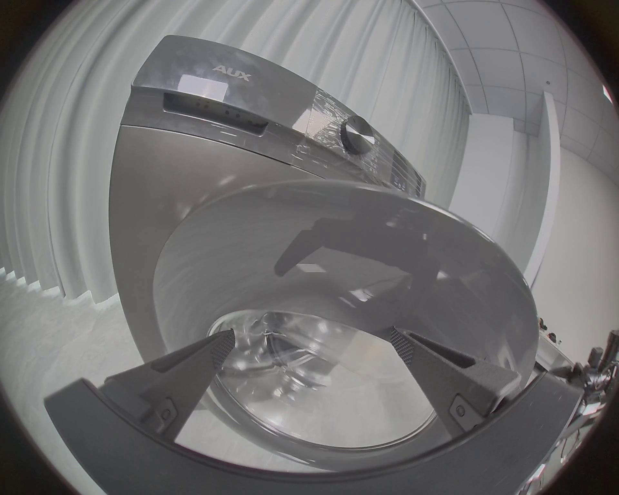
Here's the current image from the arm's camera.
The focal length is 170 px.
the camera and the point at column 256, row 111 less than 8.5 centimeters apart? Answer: no
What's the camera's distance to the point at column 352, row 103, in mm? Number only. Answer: 695
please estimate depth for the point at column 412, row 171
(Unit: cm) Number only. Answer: 33.5
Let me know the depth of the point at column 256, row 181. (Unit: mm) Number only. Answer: 194
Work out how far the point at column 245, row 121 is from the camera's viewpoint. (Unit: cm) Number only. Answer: 15.6
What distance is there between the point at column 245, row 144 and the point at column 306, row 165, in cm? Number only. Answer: 8.3
